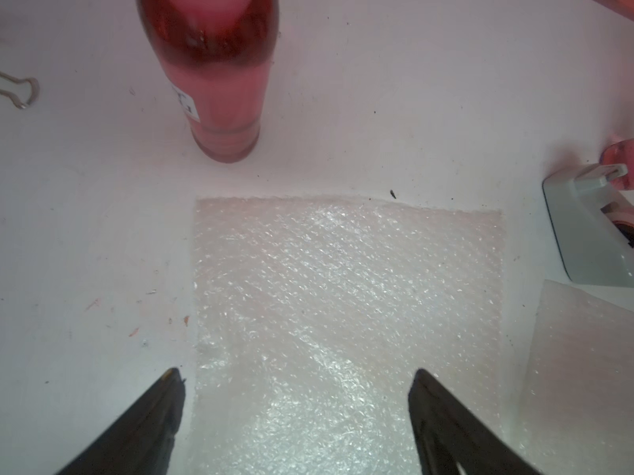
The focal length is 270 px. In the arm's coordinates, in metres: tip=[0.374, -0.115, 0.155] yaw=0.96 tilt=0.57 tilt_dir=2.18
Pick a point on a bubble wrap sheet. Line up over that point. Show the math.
Bubble wrap sheet: pixel (348, 308)
Spot straight below the gripper: (258, 306)
Gap right in the image ~ 0.082 m
Gap up in the image ~ -0.004 m
Image right, in the arm's axes = (cos(yaw), sin(yaw)) = (cos(0.96), sin(0.96)) = (0.574, 0.819)
Image up, in the arm's axes = (-sin(yaw), cos(yaw)) = (-0.819, 0.574)
Move = gap right * image right + gap up * image up = 0.082 * (0.574, 0.819) + (-0.004) * (-0.819, 0.574) = (0.050, 0.065) m
New position = tip + move = (0.374, -0.115) + (0.050, 0.065) = (0.424, -0.050) m
Length of the move = sqrt(0.050**2 + 0.065**2) = 0.082 m
Lined up before moving (within 0.02 m)? 0.082 >= 0.02, so no
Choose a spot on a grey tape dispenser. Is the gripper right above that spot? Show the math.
Grey tape dispenser: pixel (602, 230)
Spot straight below the gripper: (258, 306)
Gap right in the image ~ 0.340 m
Gap up in the image ~ 0.064 m
Image right, in the arm's axes = (cos(yaw), sin(yaw)) = (cos(0.96), sin(0.96)) = (0.574, 0.819)
Image up, in the arm's axes = (-sin(yaw), cos(yaw)) = (-0.819, 0.574)
Move = gap right * image right + gap up * image up = 0.340 * (0.574, 0.819) + 0.064 * (-0.819, 0.574) = (0.143, 0.315) m
New position = tip + move = (0.374, -0.115) + (0.143, 0.315) = (0.517, 0.200) m
Length of the move = sqrt(0.143**2 + 0.315**2) = 0.346 m
Lined up (within 0.02 m)? 0.346 >= 0.02, so no
